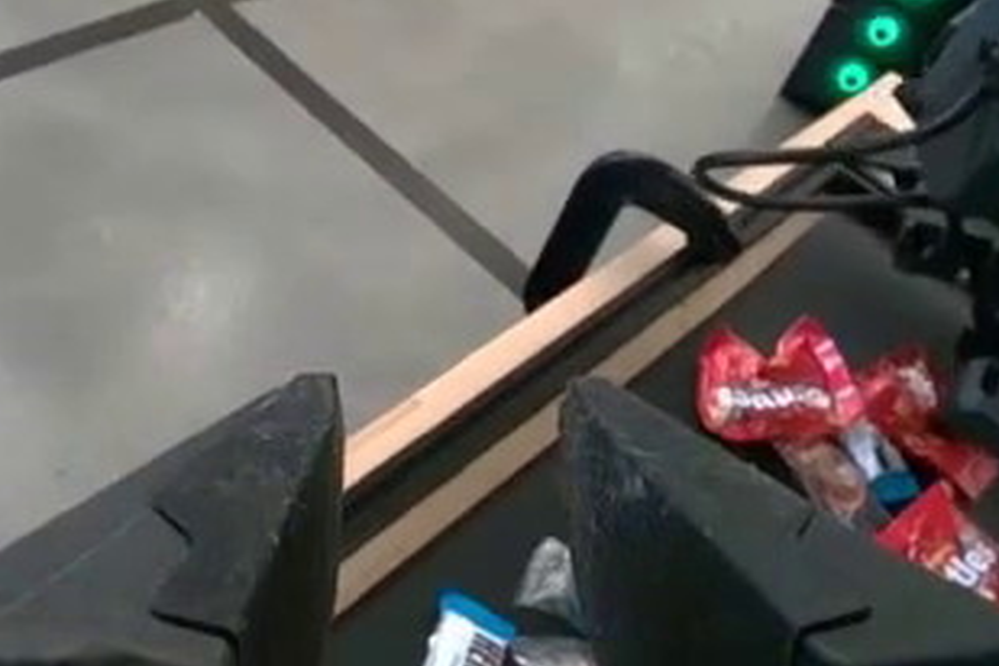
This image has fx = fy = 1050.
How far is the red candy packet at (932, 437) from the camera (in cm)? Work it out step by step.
Actual span ≈ 7.9 cm
Edge pixels: (880, 362), (972, 495)
Span in pixels = √((972 − 880)² + (495 − 362)²) = 162 px
Distance = focal length × actual span / span in pixels = 1050 × 7.9 / 162 = 51.2 cm
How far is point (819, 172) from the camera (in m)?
0.683
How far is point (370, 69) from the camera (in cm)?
216.9
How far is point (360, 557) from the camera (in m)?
0.449
